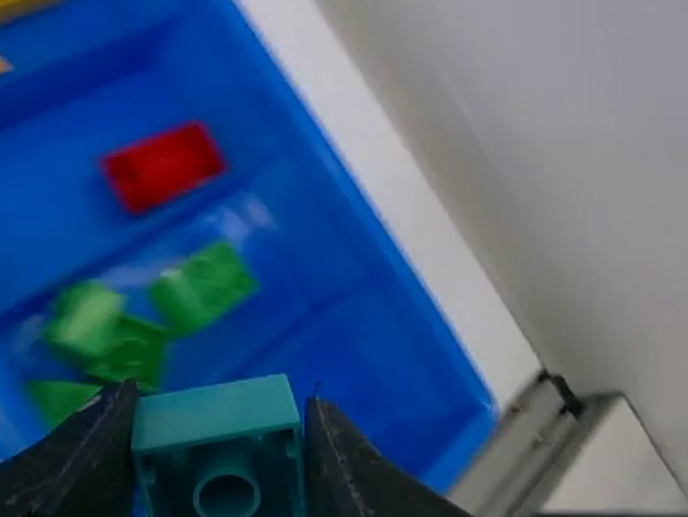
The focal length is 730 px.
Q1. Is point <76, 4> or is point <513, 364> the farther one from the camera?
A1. Point <513, 364>.

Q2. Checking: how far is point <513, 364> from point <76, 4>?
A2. 35.6 centimeters.

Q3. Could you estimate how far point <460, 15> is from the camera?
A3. 50.3 centimeters.

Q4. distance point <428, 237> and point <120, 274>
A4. 22.3 centimeters.

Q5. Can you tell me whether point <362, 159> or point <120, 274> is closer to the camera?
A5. Point <120, 274>.

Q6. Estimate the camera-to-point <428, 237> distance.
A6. 49.8 centimeters.

